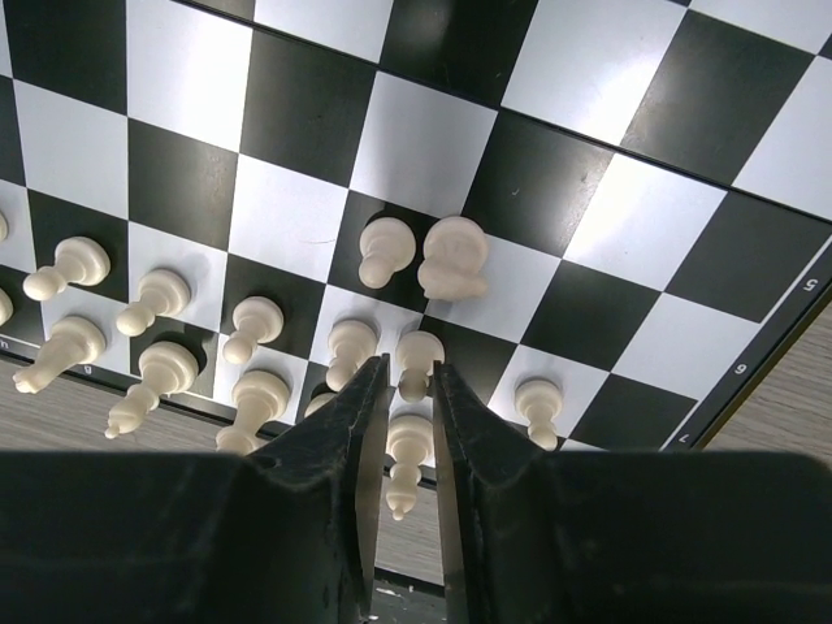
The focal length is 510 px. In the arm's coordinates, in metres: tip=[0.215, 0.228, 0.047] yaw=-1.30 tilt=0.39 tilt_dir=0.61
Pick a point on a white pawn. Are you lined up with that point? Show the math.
White pawn: pixel (417, 350)
Where the gripper would land: (408, 372)
Offset right in the picture ≈ 0.001 m
Offset up in the picture ≈ 0.001 m
Picture right, in the arm's axes = (cos(yaw), sin(yaw)) = (cos(-1.30), sin(-1.30)) = (0.267, -0.964)
Picture up, in the arm's axes = (-sin(yaw), cos(yaw)) = (0.964, 0.267)
Move = offset right · picture right + offset up · picture up = 0.001 · (0.267, -0.964) + 0.001 · (0.964, 0.267) = (0.001, -0.001) m
Goal = tip + move = (0.215, 0.228) + (0.001, -0.001) = (0.216, 0.227) m
Length of the move = √(0.001² + (-0.001)²) = 0.001 m
Lined up (within 0.02 m)? 0.001 < 0.02, so yes
